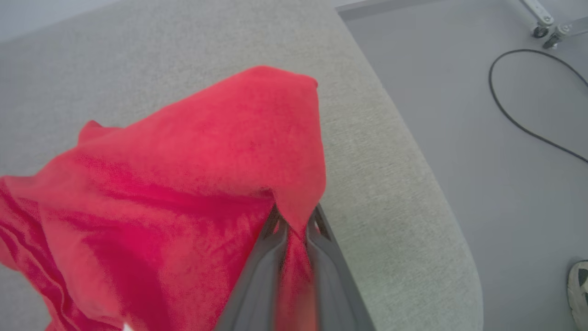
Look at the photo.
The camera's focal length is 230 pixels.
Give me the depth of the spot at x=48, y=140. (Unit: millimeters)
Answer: 205 mm
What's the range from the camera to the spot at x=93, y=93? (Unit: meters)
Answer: 0.22 m
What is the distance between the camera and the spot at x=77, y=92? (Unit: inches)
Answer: 9 in
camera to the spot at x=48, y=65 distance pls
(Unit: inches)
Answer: 9 in
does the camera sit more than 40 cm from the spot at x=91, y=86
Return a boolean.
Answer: false
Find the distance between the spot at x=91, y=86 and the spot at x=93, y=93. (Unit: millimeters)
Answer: 9 mm
